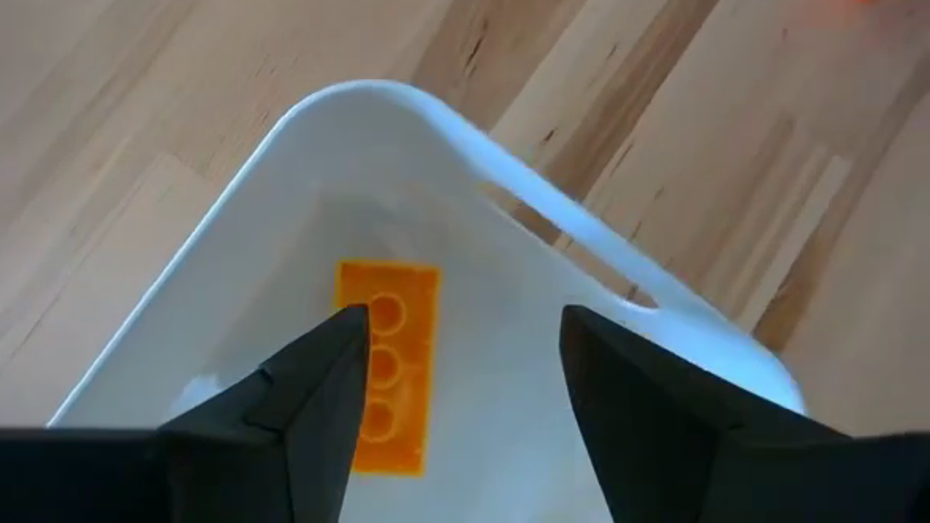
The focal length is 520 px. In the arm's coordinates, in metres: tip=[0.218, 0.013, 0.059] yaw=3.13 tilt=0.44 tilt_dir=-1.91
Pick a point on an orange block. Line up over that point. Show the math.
Orange block: at (393, 286)
Spot straight below the gripper: (439, 316)
Offset right in the image: about -0.014 m
Offset up in the image: about 0.010 m
Image right, in the arm's axes = (cos(yaw), sin(yaw)) = (cos(3.13), sin(3.13)) = (-1.000, 0.012)
Image up, in the arm's axes = (-sin(yaw), cos(yaw)) = (-0.012, -1.000)
Move = offset right * image right + offset up * image up = -0.014 * (-1.000, 0.012) + 0.010 * (-0.012, -1.000) = (0.014, -0.010) m
Target = tip + move = (0.218, 0.013) + (0.014, -0.010) = (0.232, 0.003) m
Distance to move = sqrt(0.014^2 + (-0.010)^2) = 0.017 m
Lined up before moving (within 0.02 m)? 0.017 < 0.02, so yes
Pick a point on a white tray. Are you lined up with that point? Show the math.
White tray: at (357, 183)
Spot straight below the gripper: (439, 316)
Offset right in the image: about -0.025 m
Offset up in the image: about 0.047 m
Image right, in the arm's axes = (cos(yaw), sin(yaw)) = (cos(3.13), sin(3.13)) = (-1.000, 0.012)
Image up, in the arm's axes = (-sin(yaw), cos(yaw)) = (-0.012, -1.000)
Move = offset right * image right + offset up * image up = -0.025 * (-1.000, 0.012) + 0.047 * (-0.012, -1.000) = (0.024, -0.047) m
Target = tip + move = (0.218, 0.013) + (0.024, -0.047) = (0.242, -0.034) m
Distance to move = sqrt(0.024^2 + (-0.047)^2) = 0.053 m
Lined up (within 0.02 m)? 0.053 >= 0.02, so no
